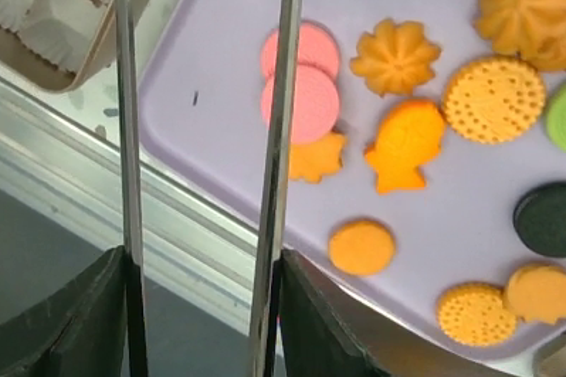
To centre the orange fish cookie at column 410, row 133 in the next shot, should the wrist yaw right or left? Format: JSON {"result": "right"}
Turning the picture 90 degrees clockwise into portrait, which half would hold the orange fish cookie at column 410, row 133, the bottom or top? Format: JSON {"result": "bottom"}
